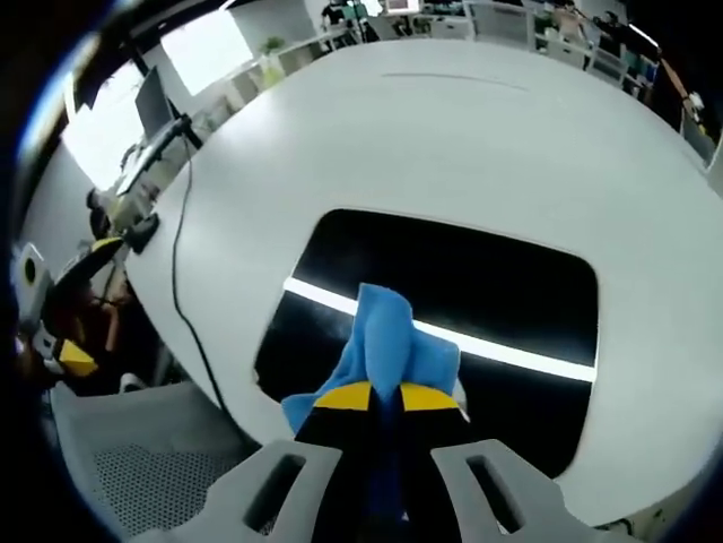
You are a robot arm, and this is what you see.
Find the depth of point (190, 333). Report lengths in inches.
7.3 in

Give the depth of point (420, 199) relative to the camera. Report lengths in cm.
18.6 cm

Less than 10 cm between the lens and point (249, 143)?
No

